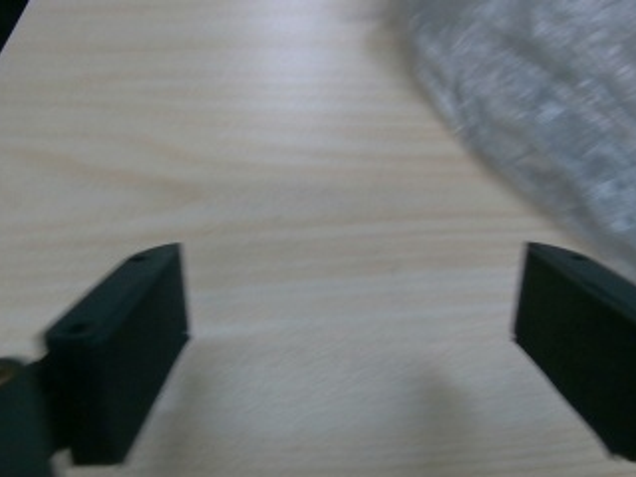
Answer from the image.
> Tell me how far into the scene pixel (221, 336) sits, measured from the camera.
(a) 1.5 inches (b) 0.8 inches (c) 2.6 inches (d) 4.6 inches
d
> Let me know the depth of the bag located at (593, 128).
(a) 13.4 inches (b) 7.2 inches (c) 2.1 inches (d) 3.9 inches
b
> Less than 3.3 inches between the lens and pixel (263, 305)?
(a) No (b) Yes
a
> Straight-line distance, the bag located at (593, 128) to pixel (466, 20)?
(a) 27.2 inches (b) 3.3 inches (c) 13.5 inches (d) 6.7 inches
b
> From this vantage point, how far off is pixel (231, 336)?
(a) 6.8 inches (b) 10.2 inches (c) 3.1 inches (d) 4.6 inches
d
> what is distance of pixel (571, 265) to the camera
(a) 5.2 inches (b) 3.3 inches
b
